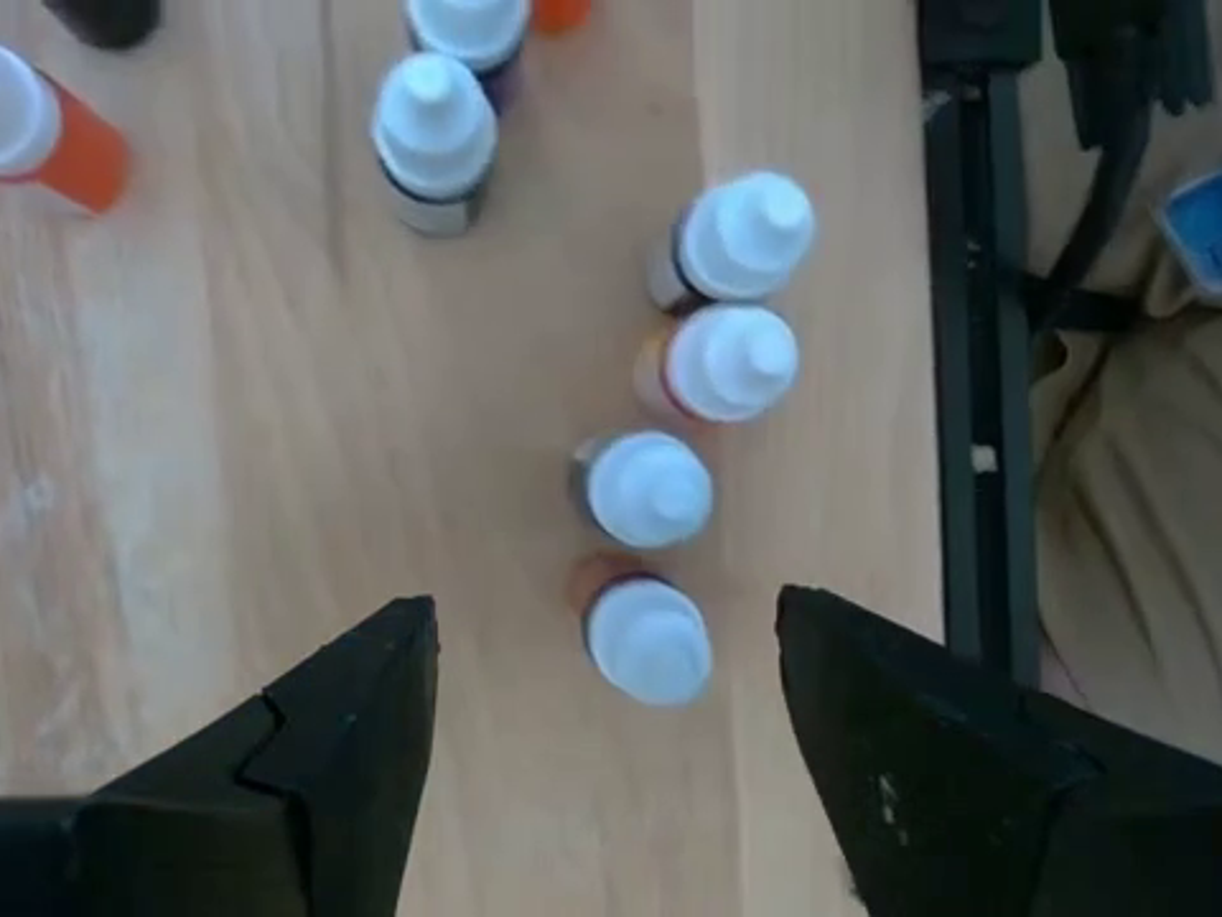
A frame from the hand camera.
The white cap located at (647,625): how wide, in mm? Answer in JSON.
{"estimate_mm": 18}

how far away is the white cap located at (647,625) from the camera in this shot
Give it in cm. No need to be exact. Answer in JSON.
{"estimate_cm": 12}

